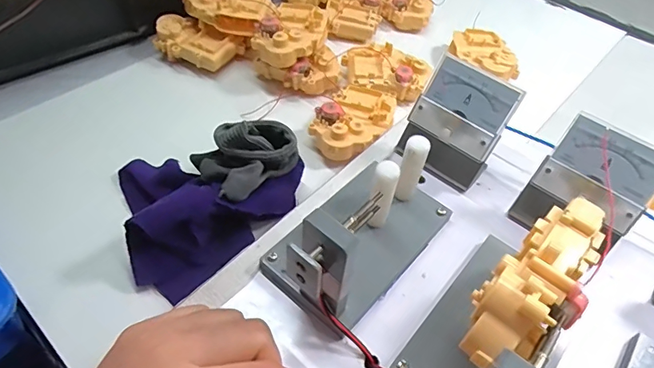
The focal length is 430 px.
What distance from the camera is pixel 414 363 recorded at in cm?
23.5

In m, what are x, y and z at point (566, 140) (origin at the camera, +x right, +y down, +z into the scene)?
(0.157, -0.029, 0.285)

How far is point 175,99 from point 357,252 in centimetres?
41.8

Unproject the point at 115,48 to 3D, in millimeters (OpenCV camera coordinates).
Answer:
(-249, -159, 511)

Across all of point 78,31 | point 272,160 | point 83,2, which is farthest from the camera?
point 78,31

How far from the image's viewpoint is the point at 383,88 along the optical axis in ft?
1.580

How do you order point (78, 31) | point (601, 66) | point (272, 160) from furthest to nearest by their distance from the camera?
point (601, 66), point (78, 31), point (272, 160)

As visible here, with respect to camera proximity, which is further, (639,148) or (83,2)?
(83,2)

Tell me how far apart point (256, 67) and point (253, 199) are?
21.5 cm

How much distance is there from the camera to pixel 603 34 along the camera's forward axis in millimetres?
641

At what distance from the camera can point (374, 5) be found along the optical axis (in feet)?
1.902

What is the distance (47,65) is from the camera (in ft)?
1.578

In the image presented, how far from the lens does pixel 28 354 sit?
333 millimetres

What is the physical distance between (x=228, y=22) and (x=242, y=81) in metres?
0.068

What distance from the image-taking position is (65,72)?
1.594 feet

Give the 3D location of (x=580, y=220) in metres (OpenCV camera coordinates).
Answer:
(0.125, 0.018, 0.214)

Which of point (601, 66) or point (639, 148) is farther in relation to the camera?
point (601, 66)

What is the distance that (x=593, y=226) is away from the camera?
21.5cm

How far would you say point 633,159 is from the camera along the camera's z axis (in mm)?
269

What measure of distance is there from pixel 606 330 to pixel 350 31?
0.445 metres

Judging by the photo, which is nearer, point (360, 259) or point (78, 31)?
point (360, 259)

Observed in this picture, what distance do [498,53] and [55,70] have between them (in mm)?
504

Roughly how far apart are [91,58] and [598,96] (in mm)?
596
